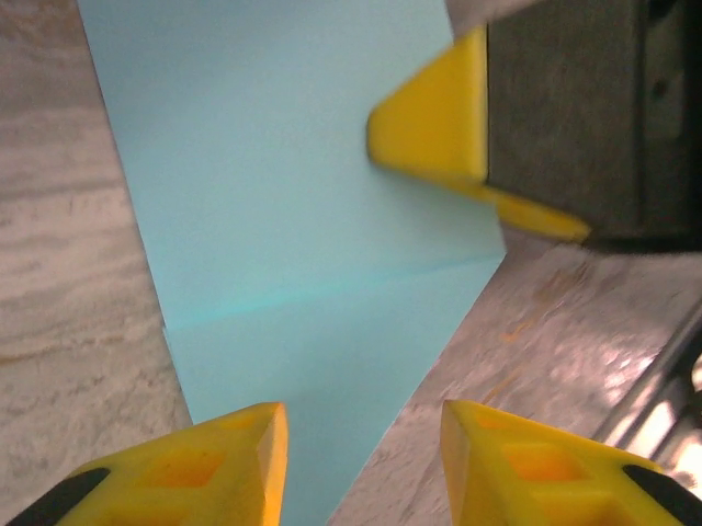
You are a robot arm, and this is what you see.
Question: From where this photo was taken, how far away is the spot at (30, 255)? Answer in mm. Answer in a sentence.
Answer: The spot at (30, 255) lies at roughly 109 mm from the camera.

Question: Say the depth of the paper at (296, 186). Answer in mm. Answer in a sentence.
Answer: The estimated depth of the paper at (296, 186) from the camera is 132 mm.

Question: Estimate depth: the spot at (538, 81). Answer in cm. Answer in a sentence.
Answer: Looking through the camera, the spot at (538, 81) is about 9.2 cm away.

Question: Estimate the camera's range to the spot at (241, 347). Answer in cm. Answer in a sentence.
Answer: The spot at (241, 347) lies at roughly 13.1 cm from the camera.

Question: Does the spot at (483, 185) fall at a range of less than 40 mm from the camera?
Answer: No

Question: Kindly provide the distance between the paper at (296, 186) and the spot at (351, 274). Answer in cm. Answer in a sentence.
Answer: Taking depth into account, the paper at (296, 186) and the spot at (351, 274) are 3.2 cm apart.

